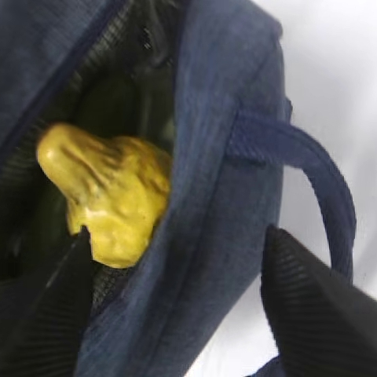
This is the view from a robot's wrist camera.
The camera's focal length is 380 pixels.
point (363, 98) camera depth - 0.288 meters
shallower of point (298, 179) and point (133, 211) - Point (133, 211)
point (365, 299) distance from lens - 0.083 meters
